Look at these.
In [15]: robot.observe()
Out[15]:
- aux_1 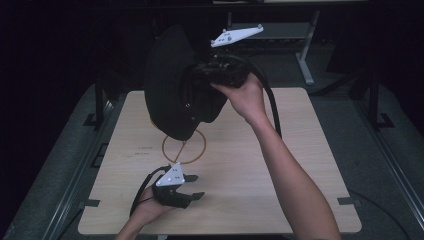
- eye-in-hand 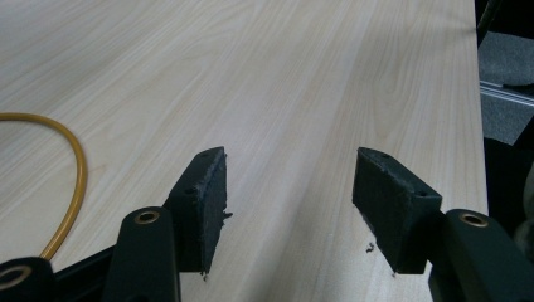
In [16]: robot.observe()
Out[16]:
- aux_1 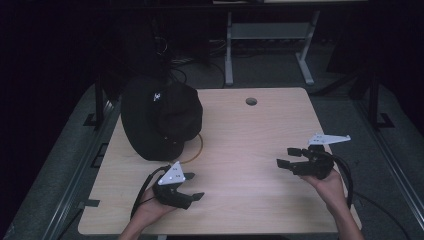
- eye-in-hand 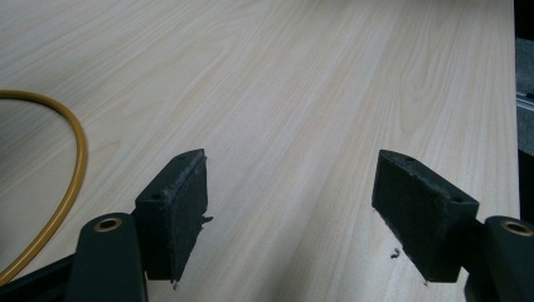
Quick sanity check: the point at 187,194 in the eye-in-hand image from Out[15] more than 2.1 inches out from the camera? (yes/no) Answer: Yes
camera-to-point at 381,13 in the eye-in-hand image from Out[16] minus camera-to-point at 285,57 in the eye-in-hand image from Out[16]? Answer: 1.8 inches
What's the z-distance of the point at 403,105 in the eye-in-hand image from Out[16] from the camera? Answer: 8.1 inches
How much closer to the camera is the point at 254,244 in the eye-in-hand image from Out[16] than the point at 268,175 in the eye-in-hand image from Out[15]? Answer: 1.4 inches
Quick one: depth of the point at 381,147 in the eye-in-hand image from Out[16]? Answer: 7.2 inches
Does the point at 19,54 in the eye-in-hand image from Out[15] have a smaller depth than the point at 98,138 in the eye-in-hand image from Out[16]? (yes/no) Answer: No
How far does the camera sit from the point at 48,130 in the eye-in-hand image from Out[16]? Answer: 7.2 inches
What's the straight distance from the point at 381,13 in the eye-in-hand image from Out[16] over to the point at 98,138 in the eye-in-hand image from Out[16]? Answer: 11.1 inches
